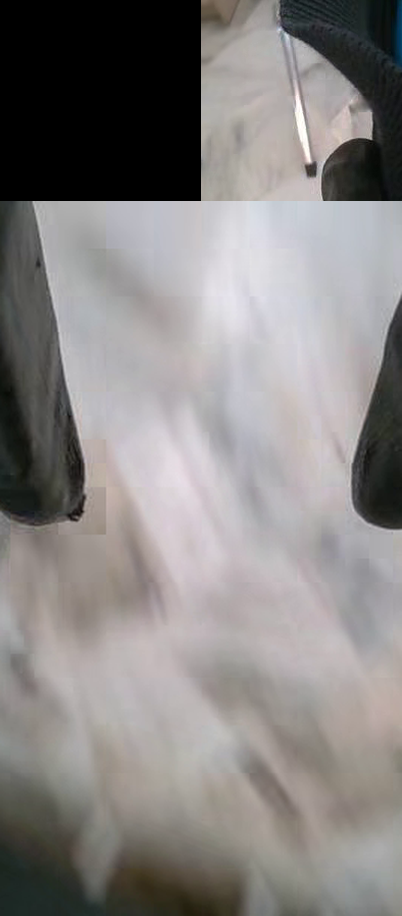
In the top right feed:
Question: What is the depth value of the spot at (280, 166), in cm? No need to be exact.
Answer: Its depth is about 91cm.

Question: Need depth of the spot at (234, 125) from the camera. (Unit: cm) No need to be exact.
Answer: I'd say 103cm.

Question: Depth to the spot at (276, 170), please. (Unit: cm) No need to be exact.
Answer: I'd say 91cm.

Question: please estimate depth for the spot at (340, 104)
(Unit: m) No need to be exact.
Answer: Close to 0.96m.

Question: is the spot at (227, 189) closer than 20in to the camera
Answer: No

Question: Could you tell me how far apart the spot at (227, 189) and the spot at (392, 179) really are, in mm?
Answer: Straight line: 893mm.

